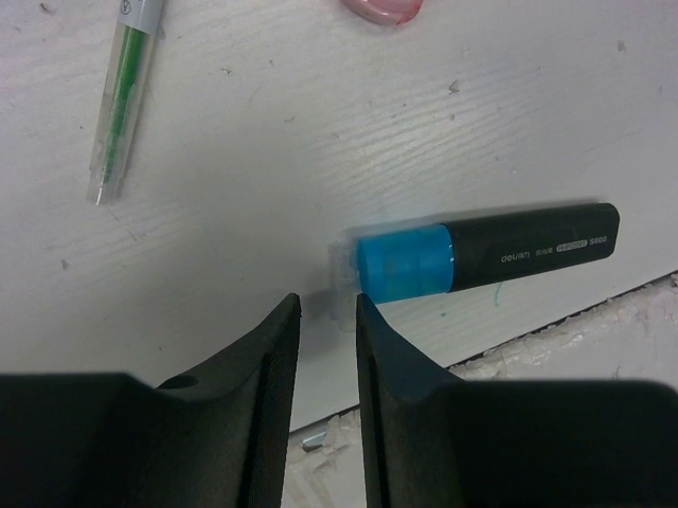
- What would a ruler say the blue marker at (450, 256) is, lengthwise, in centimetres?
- 10.3 centimetres
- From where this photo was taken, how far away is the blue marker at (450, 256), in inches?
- 5.8 inches
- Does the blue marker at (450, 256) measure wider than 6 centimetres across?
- no
